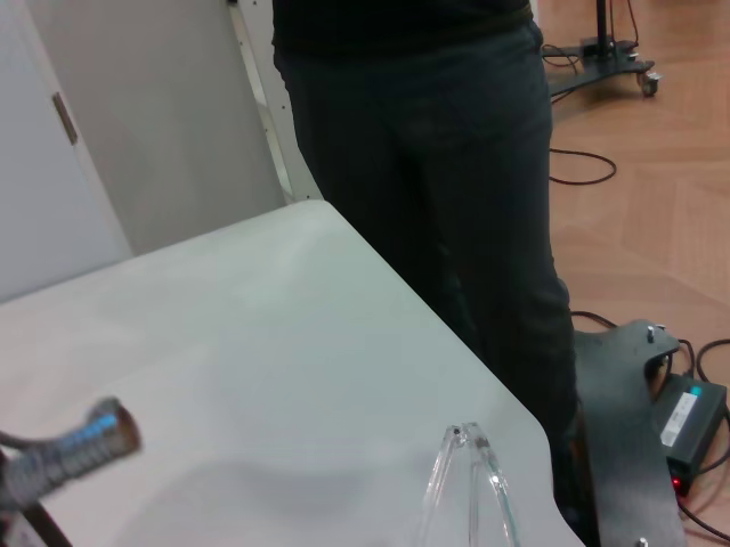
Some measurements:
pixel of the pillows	not in this picture
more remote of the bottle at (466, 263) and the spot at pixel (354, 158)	not visible
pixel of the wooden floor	(649, 205)
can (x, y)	can't see any can
